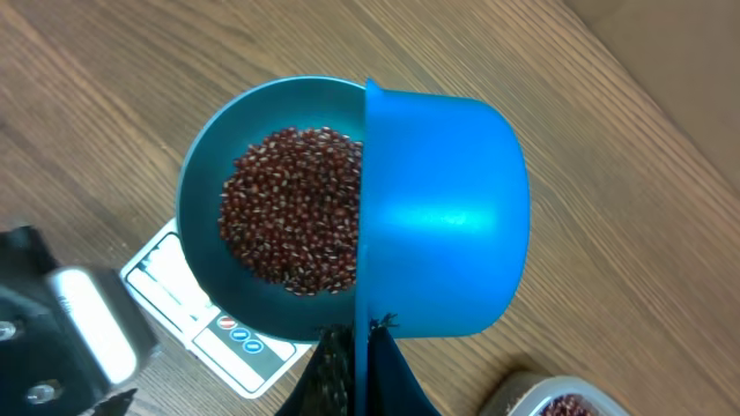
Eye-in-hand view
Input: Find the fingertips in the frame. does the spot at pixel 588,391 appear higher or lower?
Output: The spot at pixel 588,391 is lower in the frame.
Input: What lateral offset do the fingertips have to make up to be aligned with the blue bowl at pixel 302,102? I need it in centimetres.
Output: Roughly 4.6 centimetres left for the blue bowl at pixel 302,102.
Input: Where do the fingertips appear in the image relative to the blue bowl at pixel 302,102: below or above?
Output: In the image, the fingertips are below the blue bowl at pixel 302,102.
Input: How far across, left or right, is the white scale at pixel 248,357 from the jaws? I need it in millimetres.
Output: 99 millimetres left, approximately.
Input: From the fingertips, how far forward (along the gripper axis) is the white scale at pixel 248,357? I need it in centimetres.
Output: Close to 15.5 centimetres.
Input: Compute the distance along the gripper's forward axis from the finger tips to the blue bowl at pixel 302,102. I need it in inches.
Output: That'd be 7.7 inches.
